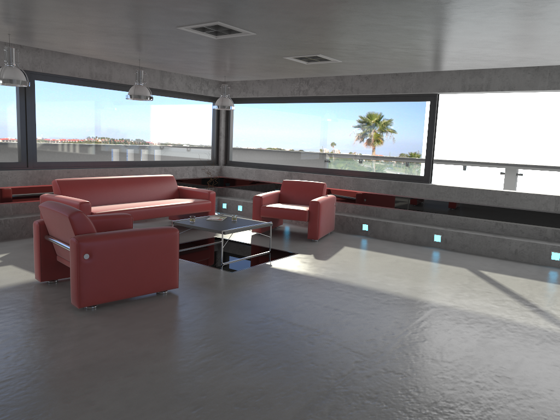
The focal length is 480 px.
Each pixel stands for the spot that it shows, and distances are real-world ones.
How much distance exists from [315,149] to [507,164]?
3.74 m

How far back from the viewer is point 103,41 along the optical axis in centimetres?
571

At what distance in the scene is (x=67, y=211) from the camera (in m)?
4.37

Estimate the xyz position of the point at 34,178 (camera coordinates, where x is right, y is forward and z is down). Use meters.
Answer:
(-3.80, 7.51, -0.50)

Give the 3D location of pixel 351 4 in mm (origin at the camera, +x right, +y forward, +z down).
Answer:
(555, 3745, -1586)

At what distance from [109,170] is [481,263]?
20.5 ft

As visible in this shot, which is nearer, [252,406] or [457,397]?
[252,406]

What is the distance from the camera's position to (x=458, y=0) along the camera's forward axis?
3519 millimetres

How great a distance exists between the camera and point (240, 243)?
7.41 meters

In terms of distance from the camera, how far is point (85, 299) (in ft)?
14.1

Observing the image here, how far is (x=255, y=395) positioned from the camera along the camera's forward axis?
3019 millimetres

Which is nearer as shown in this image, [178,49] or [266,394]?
[266,394]

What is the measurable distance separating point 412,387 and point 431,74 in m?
6.02

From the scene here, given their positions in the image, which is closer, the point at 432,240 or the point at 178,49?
the point at 178,49

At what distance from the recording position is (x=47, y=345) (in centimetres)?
360

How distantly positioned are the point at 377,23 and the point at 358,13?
36cm

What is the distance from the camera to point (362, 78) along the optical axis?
28.4ft

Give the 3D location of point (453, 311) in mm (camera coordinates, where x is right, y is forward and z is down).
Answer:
(1696, 4738, 991)

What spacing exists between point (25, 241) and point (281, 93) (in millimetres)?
5378

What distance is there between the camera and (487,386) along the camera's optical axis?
10.7ft

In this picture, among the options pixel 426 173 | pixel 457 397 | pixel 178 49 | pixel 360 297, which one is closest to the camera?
pixel 457 397

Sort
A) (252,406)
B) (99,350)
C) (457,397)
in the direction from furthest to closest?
(99,350) → (457,397) → (252,406)

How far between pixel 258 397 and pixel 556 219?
5.88m
